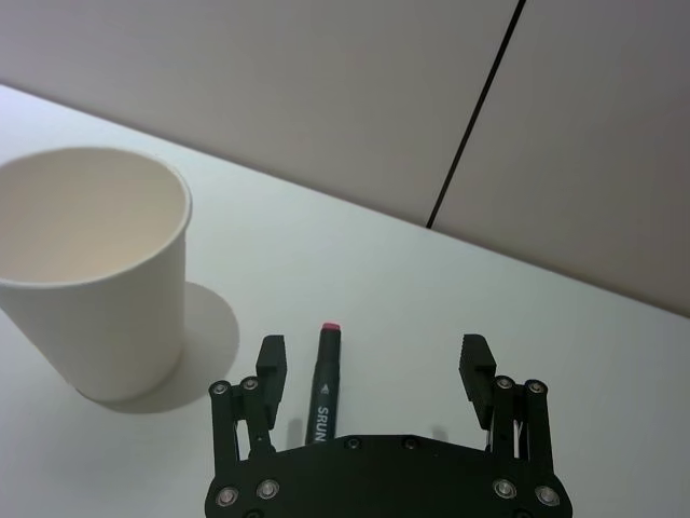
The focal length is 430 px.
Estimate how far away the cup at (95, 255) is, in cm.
22.3
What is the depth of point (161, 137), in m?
0.417
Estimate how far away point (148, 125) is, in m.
0.411
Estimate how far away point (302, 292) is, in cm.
30.6
